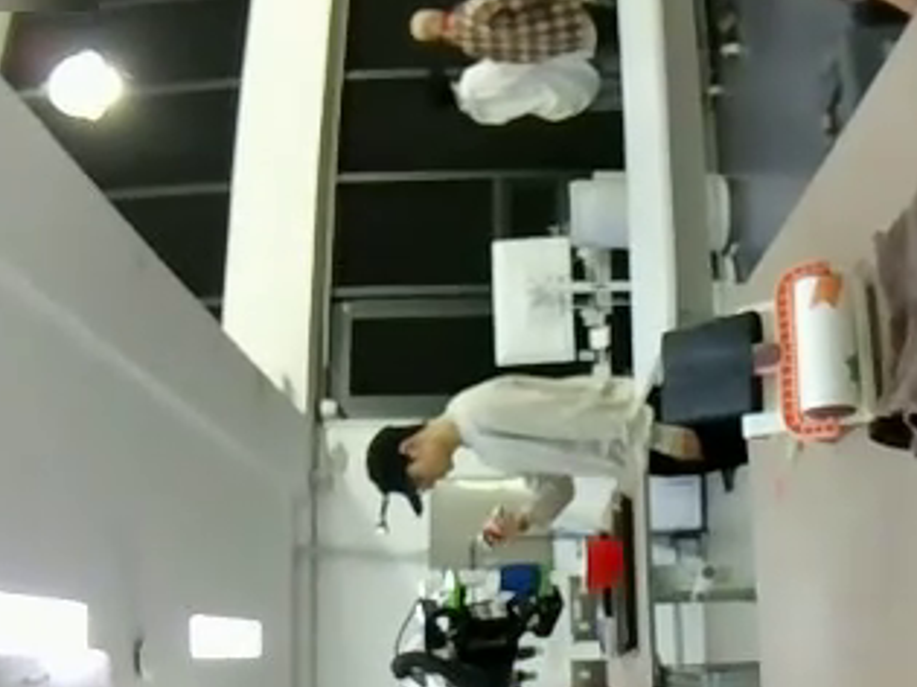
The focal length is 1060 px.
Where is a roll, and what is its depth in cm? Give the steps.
Position in the image: (822, 307)
Endpoints: (822, 274), (829, 417)
Size in the image = sqrt((829 - 822)**2 + (417 - 274)**2) = 143 px
Actual size ~ 10.6 cm
Distance = focal length * actual size / size in the image = 1060 * 10.6 / 143 = 78.6 cm
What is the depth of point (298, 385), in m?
6.33
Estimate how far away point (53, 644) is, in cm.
293.6
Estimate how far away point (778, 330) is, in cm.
81.2
